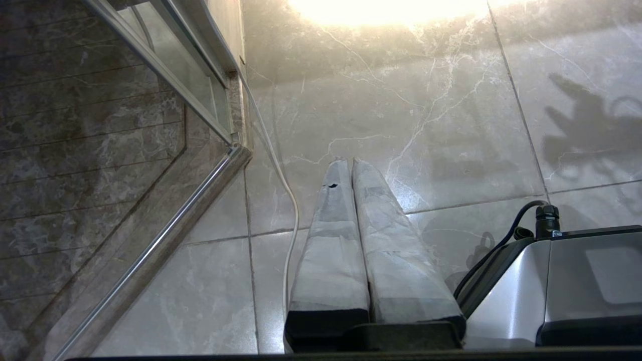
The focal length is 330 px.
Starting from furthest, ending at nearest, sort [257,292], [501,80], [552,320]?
[501,80] → [257,292] → [552,320]

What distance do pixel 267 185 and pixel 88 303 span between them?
36.9 centimetres

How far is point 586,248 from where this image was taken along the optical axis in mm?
358

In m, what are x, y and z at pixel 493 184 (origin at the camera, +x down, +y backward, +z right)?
(-0.015, -0.619, 0.338)

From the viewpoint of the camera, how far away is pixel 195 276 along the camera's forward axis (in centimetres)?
59.7

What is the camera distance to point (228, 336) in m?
0.57

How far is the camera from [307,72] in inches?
27.79

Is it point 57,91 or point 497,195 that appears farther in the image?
point 57,91

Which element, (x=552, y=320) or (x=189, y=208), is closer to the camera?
(x=552, y=320)

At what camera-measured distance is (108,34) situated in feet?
2.18

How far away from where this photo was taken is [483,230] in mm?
600

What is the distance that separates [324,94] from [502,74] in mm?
376

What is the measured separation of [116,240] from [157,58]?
1.244 feet

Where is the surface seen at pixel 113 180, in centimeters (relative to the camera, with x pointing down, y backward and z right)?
(-2.3, -63.1, -39.8)

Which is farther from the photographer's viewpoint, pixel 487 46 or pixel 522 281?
pixel 487 46

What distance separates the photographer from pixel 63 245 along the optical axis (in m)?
0.60

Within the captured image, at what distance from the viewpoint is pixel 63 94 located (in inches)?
26.99

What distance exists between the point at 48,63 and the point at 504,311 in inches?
37.68

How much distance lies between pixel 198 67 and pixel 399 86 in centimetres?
39.8

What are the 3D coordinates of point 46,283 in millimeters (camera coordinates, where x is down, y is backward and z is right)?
(164, -593, -492)

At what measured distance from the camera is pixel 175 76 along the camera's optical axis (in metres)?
0.43

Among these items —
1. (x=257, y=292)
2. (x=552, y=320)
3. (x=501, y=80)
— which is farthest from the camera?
(x=501, y=80)

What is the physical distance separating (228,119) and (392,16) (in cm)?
43.4
